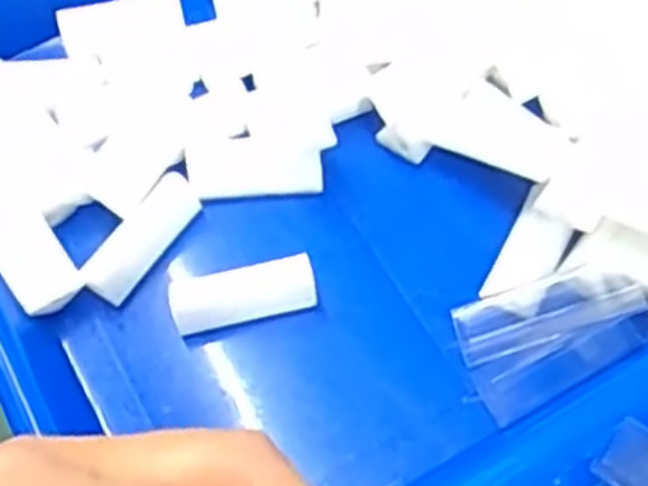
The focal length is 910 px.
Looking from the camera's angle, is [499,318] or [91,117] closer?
[499,318]

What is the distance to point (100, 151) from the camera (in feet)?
0.99

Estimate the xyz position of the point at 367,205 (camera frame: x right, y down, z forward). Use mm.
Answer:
(15, -13, 314)

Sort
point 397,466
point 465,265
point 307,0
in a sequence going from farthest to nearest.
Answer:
point 307,0
point 465,265
point 397,466

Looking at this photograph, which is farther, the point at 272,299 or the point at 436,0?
the point at 436,0

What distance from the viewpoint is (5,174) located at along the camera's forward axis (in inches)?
11.55

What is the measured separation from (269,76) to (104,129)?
60mm

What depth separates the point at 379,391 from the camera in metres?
0.28

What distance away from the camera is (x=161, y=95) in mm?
316

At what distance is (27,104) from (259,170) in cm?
8.5

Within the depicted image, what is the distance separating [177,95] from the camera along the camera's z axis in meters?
0.32

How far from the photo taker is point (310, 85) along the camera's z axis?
12.34 inches

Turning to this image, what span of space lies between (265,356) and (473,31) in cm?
13.4

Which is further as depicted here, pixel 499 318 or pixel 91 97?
pixel 91 97

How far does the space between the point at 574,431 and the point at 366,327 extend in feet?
0.24

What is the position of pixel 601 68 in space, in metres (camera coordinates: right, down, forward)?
(0.095, -0.060, 0.314)

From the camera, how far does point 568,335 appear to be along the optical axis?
10.56 inches

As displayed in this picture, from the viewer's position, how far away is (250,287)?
29.1 cm

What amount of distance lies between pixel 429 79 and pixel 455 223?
0.05 meters

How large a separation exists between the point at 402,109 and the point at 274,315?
0.08m

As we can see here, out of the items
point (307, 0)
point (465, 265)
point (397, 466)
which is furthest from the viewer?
point (307, 0)

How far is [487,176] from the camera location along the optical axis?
30.6 cm

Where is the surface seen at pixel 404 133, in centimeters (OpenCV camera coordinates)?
(2.7, -3.7, 30.8)
